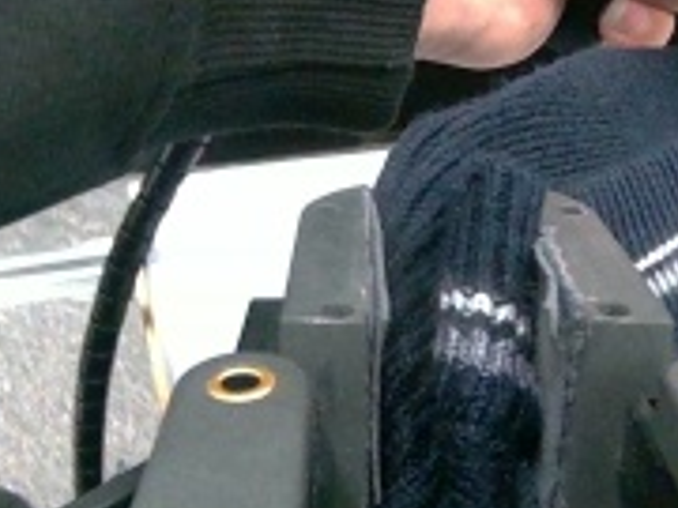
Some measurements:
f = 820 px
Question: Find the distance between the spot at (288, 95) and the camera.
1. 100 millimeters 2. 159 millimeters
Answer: 2. 159 millimeters

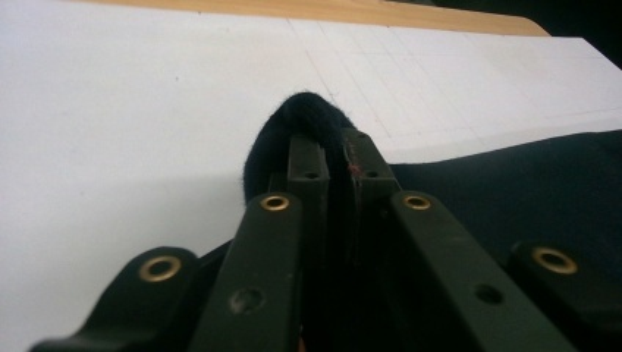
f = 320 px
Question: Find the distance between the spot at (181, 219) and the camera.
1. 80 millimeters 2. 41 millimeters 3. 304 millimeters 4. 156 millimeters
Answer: 4. 156 millimeters

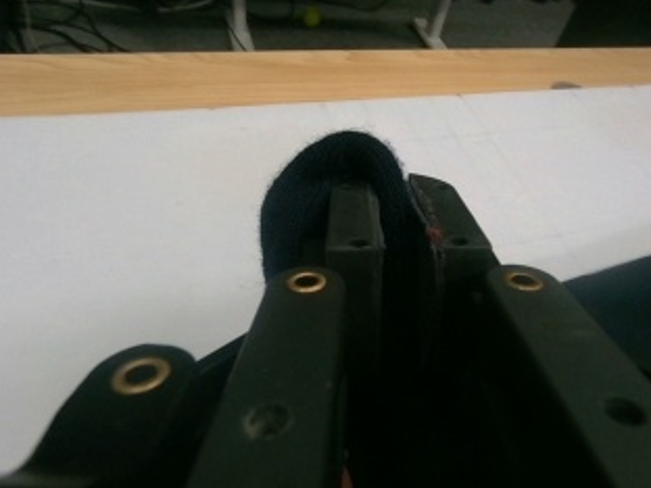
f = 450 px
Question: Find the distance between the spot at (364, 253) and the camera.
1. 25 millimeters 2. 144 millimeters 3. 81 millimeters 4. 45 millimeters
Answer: 3. 81 millimeters

